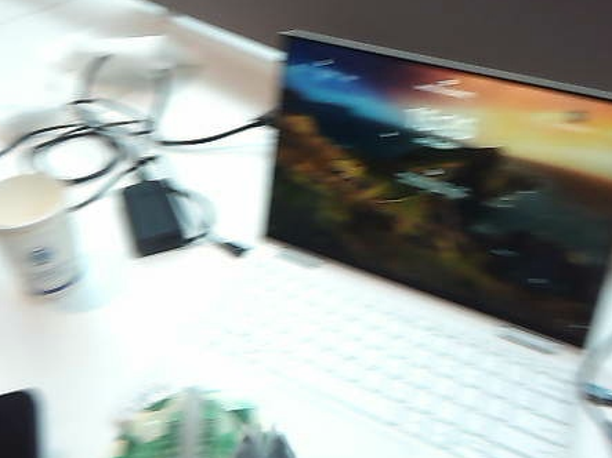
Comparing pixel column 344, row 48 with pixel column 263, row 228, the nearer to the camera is pixel column 344, row 48.
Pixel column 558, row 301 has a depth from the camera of 19 inches.
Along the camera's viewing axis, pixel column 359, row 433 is 17 inches out.
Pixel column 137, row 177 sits 27 inches from the camera.
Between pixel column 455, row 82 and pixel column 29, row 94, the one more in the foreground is pixel column 455, row 82.
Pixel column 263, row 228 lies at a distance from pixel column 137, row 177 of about 7 inches.
